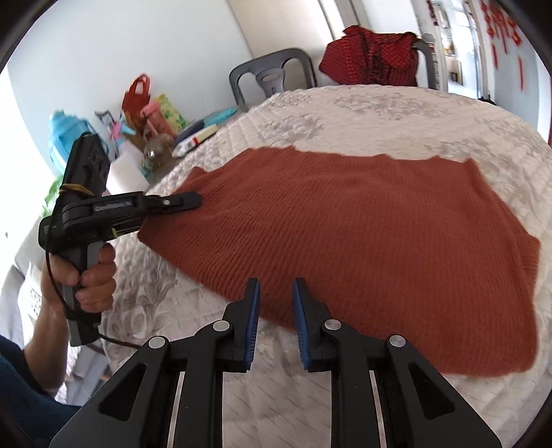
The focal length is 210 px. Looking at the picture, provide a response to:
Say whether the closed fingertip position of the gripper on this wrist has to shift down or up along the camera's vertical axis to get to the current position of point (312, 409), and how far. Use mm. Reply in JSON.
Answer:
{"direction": "down", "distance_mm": 63}

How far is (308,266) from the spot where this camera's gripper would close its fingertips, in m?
0.03

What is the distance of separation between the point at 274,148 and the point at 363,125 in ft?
0.49

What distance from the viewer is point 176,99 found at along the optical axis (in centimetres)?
75.7

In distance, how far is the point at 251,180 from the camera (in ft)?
0.74

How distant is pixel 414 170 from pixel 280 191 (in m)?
0.13

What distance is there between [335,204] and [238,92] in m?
0.93

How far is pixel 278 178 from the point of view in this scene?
0.701ft

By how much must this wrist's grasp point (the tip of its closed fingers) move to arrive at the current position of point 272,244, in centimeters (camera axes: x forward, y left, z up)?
(2.1, 0.2, 2.7)

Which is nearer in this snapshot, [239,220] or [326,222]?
[326,222]

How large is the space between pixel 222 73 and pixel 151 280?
3.721ft

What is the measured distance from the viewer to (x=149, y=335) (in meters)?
0.15

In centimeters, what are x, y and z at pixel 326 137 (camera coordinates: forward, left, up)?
(28.7, -7.7, 14.0)

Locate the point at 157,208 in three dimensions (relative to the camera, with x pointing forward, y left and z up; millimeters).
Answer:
(177, 109, 22)

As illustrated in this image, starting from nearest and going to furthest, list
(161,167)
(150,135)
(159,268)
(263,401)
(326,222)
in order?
1. (263,401)
2. (326,222)
3. (159,268)
4. (161,167)
5. (150,135)

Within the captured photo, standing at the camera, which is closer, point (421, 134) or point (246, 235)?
point (246, 235)

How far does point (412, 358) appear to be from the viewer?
2.03 inches

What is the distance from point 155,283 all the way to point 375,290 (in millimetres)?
203

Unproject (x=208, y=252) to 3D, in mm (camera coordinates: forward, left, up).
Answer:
(167, 53, -17)

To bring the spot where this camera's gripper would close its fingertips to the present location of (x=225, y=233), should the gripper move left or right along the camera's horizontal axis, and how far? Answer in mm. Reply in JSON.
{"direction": "left", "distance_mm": 41}

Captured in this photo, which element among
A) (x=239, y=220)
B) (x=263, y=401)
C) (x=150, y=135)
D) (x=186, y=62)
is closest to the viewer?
(x=263, y=401)

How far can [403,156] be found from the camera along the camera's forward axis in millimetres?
204

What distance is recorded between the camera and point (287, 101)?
520 millimetres

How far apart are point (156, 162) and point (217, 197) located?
1.412 feet

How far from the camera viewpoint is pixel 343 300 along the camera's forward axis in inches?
4.40

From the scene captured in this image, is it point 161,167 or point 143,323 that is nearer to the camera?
point 143,323

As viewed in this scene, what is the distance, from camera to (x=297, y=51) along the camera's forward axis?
0.61 metres
